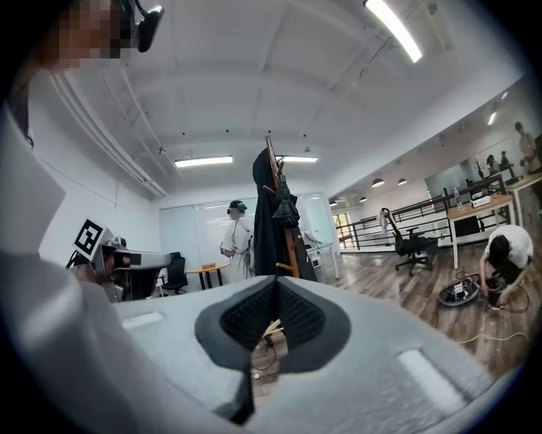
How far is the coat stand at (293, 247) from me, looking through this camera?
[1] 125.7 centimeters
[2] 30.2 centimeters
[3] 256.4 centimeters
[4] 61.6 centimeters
4
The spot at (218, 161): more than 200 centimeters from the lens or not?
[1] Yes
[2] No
1
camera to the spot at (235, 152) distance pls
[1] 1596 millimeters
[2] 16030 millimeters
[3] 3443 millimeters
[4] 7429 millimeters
3
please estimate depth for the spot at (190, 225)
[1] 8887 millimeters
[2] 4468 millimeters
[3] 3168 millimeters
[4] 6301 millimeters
3
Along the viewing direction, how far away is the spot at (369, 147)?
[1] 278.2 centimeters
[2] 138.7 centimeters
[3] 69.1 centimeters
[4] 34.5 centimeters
1
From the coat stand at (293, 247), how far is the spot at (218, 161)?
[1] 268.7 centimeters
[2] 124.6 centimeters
1
